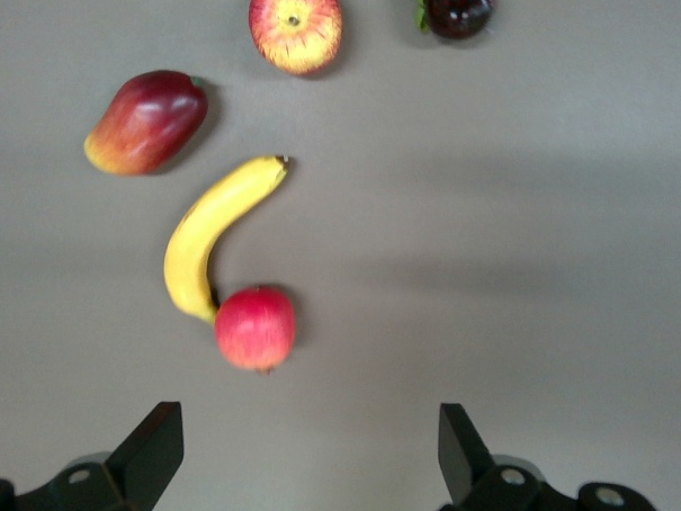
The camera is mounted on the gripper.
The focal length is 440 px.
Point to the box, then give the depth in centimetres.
I can't find the box in this picture.
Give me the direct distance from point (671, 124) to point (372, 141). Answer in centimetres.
26.6 cm.
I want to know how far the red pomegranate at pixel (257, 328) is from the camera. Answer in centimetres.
39.7 cm.
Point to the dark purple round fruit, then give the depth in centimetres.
(458, 7), 33.0 cm
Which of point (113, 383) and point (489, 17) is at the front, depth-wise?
Point (489, 17).
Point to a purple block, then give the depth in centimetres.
I don't see the purple block anywhere in the frame.
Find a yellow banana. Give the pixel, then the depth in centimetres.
(212, 235), 40.8 cm
